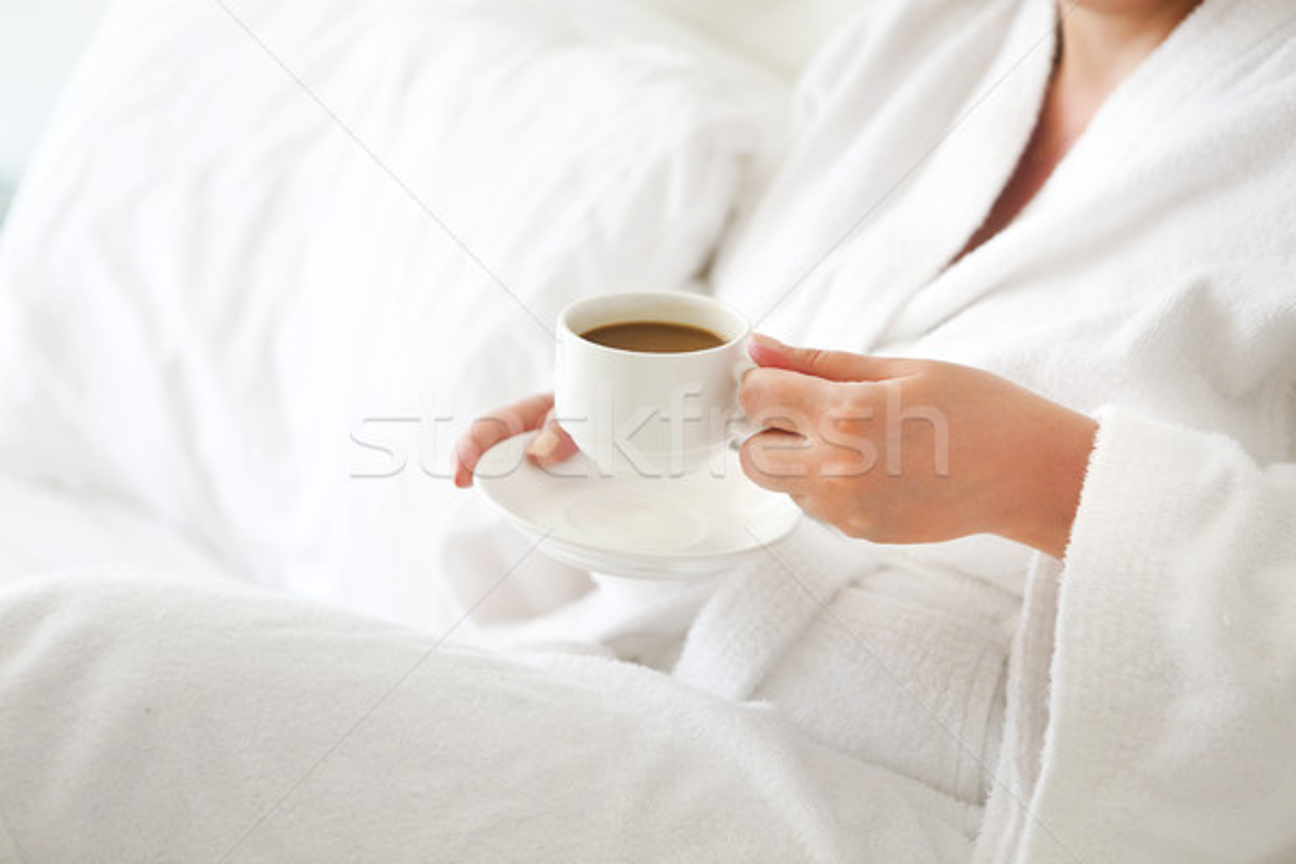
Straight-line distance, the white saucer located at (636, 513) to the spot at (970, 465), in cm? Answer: 17.2 centimetres or so.
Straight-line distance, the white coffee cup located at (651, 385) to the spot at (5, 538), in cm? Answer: 54.8 centimetres or so.
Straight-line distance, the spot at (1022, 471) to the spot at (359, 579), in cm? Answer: 44.6 centimetres or so.
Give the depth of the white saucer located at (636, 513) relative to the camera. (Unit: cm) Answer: 90.4 centimetres or so.
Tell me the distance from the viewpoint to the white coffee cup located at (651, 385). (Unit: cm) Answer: Its depth is about 80.3 centimetres.
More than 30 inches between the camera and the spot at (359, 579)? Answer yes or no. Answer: Yes.
